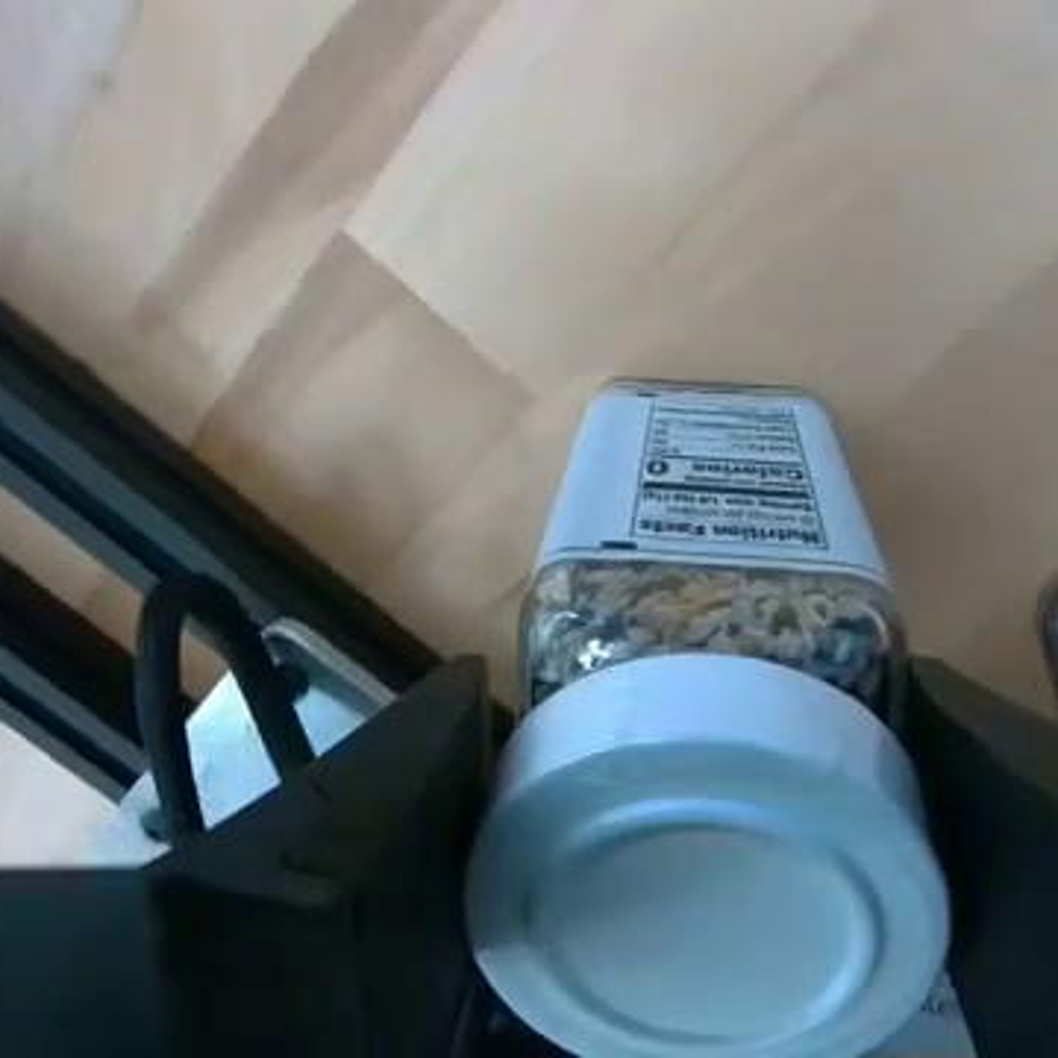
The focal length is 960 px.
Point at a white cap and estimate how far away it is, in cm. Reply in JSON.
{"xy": [706, 886], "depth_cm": 8.2}
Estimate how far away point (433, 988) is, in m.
0.083
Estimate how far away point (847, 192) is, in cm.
15.8
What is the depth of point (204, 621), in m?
0.179
